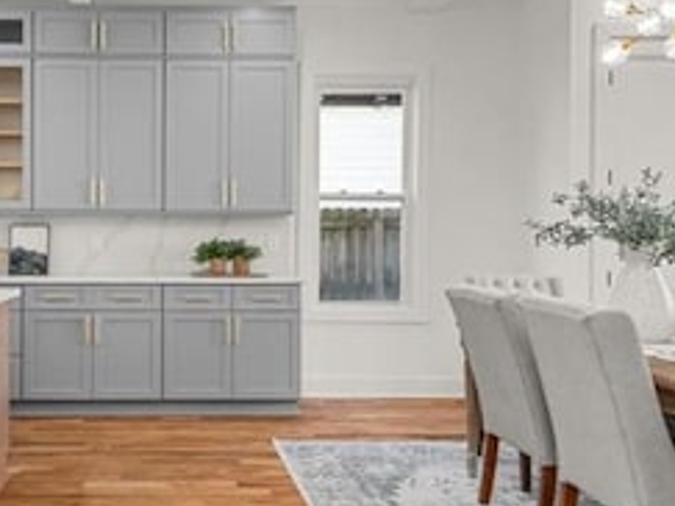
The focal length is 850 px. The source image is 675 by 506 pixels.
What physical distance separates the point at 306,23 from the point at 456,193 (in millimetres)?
1578

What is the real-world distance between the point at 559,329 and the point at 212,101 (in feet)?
11.3

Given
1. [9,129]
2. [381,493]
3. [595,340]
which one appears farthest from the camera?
[9,129]

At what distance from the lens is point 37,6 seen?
17.3ft

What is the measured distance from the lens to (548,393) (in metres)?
2.87

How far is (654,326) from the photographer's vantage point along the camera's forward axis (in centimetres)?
342

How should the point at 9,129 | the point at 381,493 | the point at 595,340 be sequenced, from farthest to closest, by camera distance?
the point at 9,129 > the point at 381,493 > the point at 595,340

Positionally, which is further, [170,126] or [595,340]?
[170,126]

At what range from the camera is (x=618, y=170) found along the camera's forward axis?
548 cm

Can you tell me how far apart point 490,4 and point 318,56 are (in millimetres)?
1237

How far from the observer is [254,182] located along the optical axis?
5579 millimetres

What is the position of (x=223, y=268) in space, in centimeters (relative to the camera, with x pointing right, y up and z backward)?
(-77, -10, -555)

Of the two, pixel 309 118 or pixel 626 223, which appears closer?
pixel 626 223

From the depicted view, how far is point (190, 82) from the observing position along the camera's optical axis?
546cm

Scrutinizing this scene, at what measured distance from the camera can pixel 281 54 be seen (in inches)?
221

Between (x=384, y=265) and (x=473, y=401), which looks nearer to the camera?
(x=473, y=401)

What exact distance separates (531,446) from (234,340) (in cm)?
250

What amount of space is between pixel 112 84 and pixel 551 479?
11.8 ft

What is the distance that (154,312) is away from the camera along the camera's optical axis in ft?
17.0

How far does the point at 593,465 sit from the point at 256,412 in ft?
9.86

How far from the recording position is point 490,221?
6.27 m

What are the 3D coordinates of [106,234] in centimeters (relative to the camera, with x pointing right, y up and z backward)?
(-160, 13, -568)

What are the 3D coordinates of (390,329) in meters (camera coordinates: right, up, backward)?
(0.33, -0.54, -6.18)
